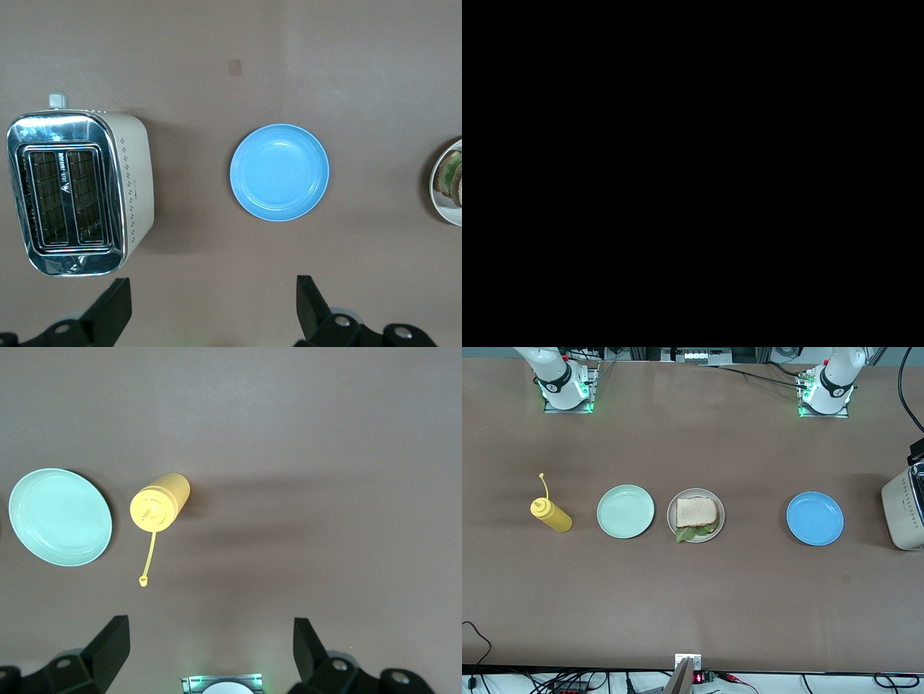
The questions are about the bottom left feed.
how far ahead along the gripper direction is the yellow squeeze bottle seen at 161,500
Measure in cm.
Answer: Approximately 22.5 cm.
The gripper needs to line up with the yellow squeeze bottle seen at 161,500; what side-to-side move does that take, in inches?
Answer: Left: 3.3 in.
